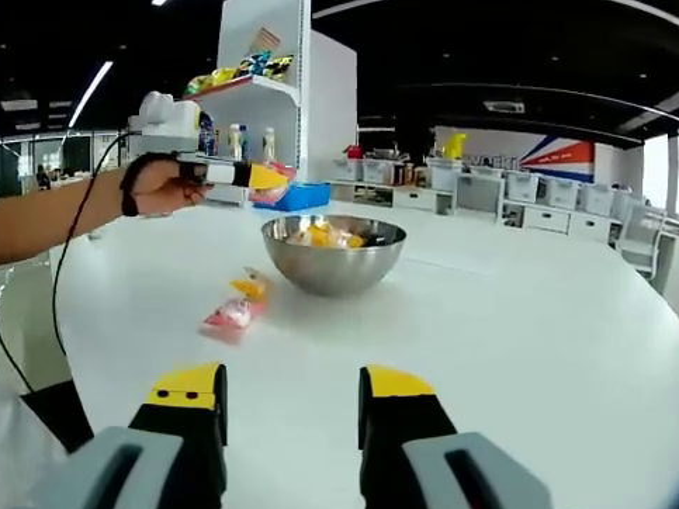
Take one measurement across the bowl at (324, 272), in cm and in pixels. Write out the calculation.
Actual size ≈ 15.7 cm
Edge pixels: (270, 255), (398, 255)
Size in pixels = 398 - 270 = 128 px
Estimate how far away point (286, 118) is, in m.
1.334
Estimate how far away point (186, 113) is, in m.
0.314
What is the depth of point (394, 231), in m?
0.422
